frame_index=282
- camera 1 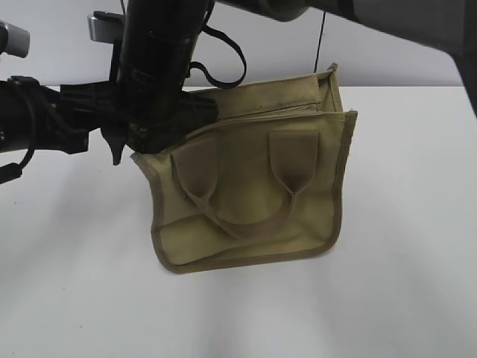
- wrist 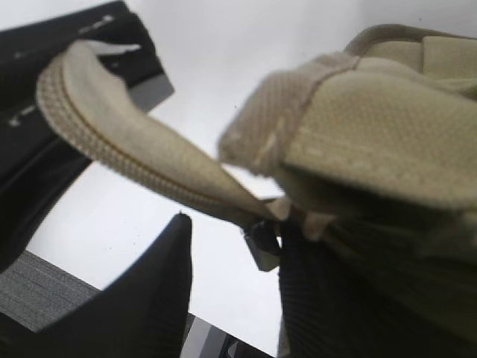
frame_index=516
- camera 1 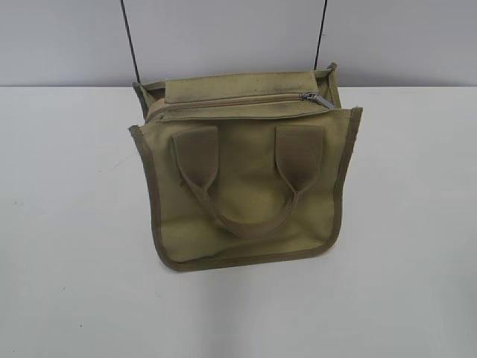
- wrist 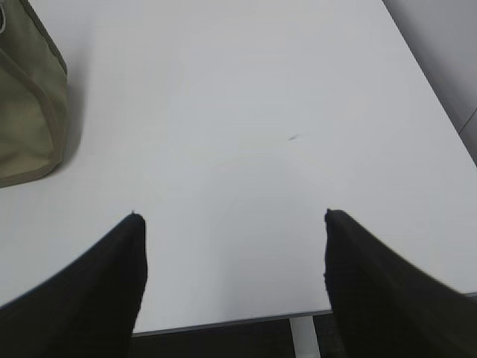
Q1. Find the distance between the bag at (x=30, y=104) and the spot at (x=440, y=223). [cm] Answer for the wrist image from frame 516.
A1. 39.6

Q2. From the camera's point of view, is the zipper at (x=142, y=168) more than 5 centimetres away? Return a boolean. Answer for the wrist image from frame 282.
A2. True

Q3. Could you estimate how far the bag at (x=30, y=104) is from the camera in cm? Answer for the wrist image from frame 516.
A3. 35.2

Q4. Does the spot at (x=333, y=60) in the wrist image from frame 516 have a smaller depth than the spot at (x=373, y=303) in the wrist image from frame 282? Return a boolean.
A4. False

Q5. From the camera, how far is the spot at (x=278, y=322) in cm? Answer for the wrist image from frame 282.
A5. 29.8

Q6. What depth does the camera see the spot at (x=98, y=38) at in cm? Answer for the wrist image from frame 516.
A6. 49.9

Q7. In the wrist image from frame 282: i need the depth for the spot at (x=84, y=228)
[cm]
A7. 33.9

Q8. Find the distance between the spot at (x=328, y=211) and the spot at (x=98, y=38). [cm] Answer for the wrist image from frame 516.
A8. 38.2

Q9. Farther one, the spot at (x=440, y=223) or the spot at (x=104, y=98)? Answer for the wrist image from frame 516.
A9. spot at (x=104, y=98)

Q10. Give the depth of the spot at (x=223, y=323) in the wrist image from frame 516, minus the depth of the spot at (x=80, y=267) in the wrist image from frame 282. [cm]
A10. -5.9

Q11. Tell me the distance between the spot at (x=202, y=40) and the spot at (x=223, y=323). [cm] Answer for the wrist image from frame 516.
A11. 35.0

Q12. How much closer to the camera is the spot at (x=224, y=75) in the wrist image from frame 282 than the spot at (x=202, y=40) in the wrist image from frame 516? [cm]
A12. 22.6

